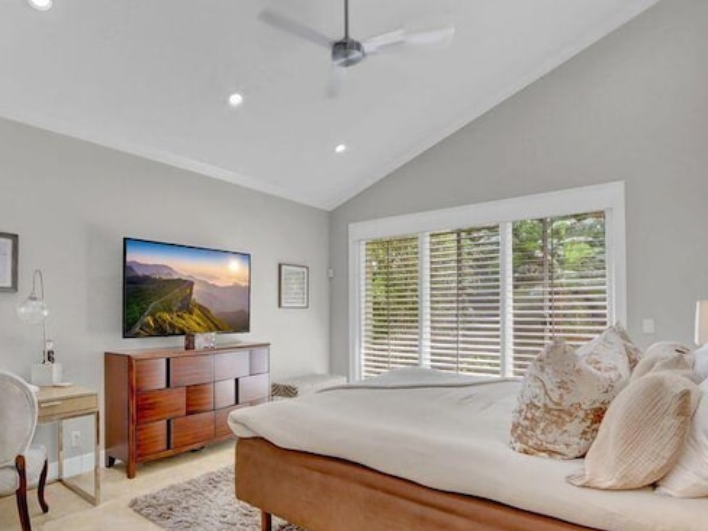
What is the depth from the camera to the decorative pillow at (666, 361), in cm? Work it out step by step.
Edge pixels: (632, 370), (694, 364)
Real span parallel to the image plane: about 28.8 cm
Span in pixels = sqrt((694 - 632)^2 + (370 - 364)^2) = 62 px
Focal length: about 460 px
Distance = focal length * real span / span in pixels = 460 * 28.8 / 62 = 213.7 cm
